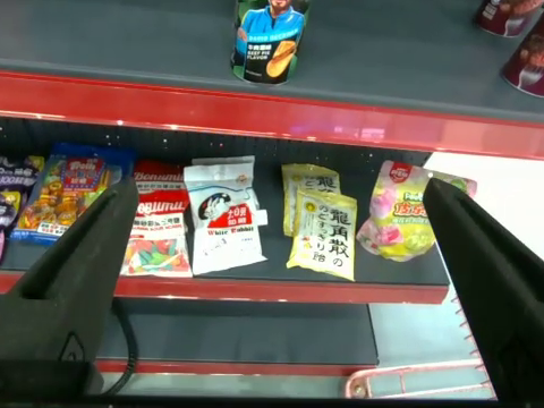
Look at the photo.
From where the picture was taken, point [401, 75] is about 422 millimetres away.
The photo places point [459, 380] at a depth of 1103 millimetres.
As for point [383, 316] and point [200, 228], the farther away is point [383, 316].
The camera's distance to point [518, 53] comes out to 437 millimetres.
